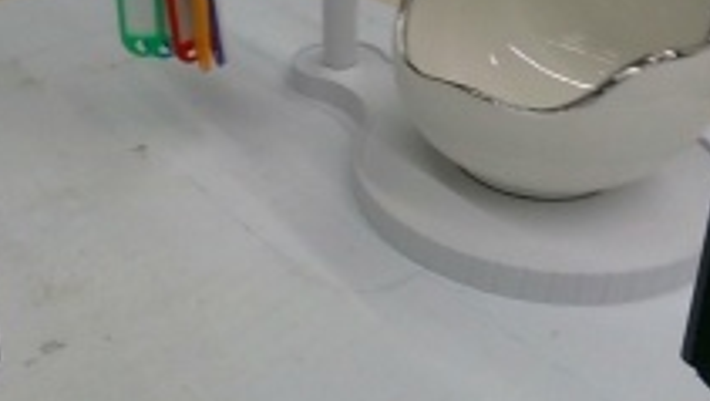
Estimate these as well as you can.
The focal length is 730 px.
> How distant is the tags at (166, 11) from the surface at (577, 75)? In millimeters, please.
196 mm
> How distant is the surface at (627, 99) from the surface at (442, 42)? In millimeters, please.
100 mm
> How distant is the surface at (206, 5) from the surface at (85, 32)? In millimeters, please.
244 mm
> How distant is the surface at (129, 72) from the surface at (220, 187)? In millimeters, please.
161 mm
